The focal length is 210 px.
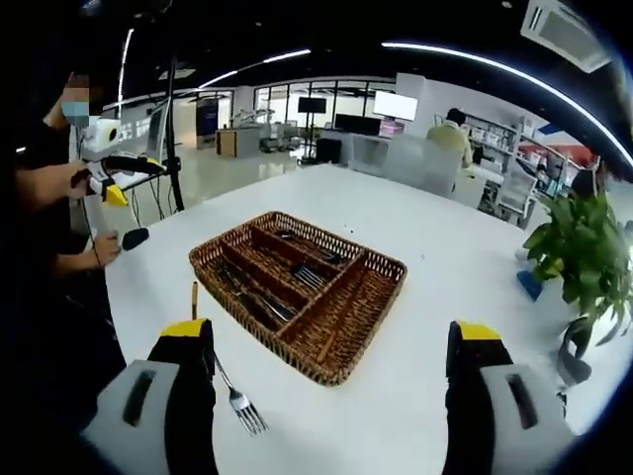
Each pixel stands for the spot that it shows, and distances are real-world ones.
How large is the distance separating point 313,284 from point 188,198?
3.12 metres

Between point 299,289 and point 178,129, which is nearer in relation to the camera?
point 299,289

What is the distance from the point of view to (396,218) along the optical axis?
0.70 metres

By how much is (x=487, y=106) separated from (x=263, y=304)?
5.09 m

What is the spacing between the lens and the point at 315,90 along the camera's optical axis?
16.795 ft

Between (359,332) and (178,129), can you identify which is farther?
(178,129)

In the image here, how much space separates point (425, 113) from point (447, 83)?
0.98 m

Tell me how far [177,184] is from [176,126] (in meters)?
6.40

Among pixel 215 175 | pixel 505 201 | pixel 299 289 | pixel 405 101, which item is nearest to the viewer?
pixel 299 289

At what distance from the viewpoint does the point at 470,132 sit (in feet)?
10.81

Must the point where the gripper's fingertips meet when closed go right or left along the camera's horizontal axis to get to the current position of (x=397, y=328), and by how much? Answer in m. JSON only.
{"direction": "right", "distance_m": 0.107}

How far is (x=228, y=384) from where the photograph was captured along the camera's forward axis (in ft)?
0.64

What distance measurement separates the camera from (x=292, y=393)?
0.671ft

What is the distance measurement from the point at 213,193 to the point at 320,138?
9.387 feet

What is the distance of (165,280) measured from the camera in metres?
0.33

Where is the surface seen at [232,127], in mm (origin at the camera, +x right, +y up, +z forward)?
(-2639, 2877, 4850)

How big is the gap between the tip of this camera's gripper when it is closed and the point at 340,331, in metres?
0.20

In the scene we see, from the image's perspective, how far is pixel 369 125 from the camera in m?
4.18

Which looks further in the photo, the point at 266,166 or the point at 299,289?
the point at 266,166

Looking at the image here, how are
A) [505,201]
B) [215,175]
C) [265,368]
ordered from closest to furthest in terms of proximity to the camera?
[265,368] < [505,201] < [215,175]

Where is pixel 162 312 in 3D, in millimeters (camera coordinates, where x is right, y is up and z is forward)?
(-297, -146, 266)

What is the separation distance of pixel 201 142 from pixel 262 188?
21.363ft

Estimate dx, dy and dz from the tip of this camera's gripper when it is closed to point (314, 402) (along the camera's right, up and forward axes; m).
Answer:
(-0.029, -0.160, 0.069)

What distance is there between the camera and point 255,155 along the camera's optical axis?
16.513 feet

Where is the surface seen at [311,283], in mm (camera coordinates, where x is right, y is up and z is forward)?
(-31, -97, 375)

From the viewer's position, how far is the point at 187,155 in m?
4.97

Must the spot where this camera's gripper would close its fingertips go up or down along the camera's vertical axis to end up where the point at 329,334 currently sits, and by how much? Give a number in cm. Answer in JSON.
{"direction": "down", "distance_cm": 10.1}
